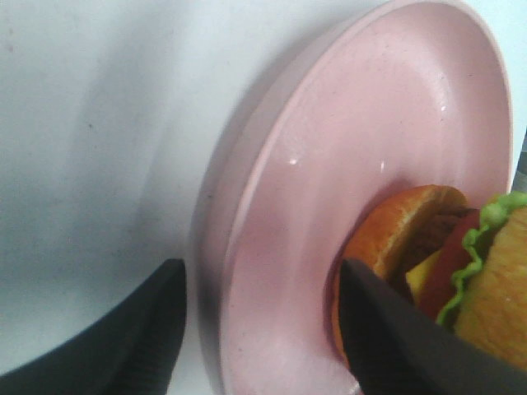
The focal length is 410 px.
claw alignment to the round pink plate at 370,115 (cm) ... 5.1 to the right, 3.3 up
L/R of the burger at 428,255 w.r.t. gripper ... right
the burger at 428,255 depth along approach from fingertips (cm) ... 3.9
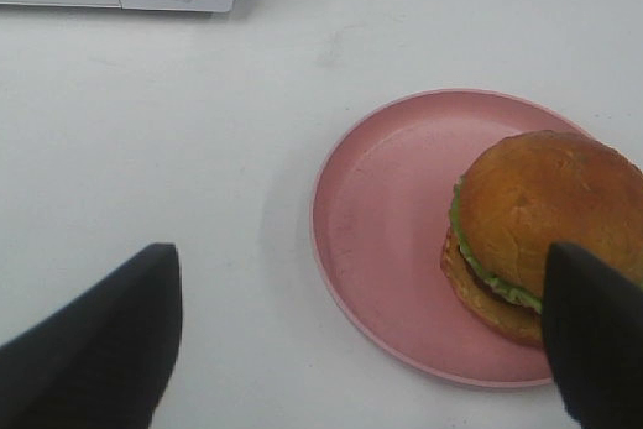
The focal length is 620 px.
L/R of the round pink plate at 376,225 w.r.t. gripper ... right
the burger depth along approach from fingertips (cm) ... 15.9
